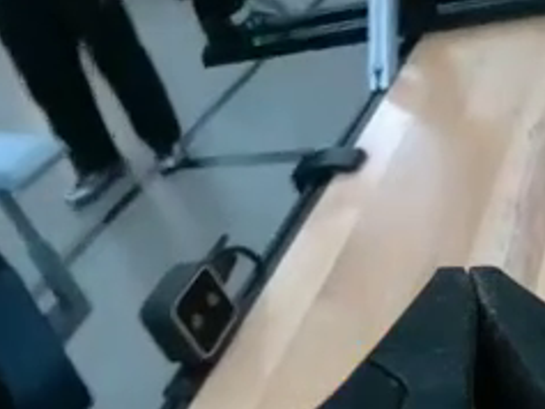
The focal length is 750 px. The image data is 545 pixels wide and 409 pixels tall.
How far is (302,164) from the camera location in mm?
604

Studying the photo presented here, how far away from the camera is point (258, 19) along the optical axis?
2.852ft

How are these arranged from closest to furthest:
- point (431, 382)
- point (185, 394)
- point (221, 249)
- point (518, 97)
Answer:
point (431, 382) < point (185, 394) < point (221, 249) < point (518, 97)

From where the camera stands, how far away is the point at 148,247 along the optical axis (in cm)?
229.6

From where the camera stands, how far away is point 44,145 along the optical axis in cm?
107.5

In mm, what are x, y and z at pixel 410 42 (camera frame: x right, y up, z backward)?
(142, 166, -741)

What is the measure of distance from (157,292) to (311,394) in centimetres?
11.1

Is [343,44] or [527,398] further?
[343,44]

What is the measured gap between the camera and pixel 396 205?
1.710 ft

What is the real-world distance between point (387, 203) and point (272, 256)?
3.53 inches

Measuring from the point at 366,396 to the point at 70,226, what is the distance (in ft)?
8.670

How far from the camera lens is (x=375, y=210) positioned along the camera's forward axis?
525 mm

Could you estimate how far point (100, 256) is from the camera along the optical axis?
235.5 cm

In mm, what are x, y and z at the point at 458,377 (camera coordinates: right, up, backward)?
(18, -16, -69)

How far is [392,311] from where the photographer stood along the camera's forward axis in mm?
435

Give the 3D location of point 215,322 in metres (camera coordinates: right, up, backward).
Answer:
(-0.032, -0.071, -0.461)

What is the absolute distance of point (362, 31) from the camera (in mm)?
786

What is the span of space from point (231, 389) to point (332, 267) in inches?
4.11

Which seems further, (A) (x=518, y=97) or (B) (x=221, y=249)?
(A) (x=518, y=97)

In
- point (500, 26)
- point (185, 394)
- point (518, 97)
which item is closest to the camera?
point (185, 394)

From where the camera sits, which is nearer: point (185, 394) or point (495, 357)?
point (495, 357)

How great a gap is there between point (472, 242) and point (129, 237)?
200.4cm

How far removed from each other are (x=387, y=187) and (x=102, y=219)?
2116mm
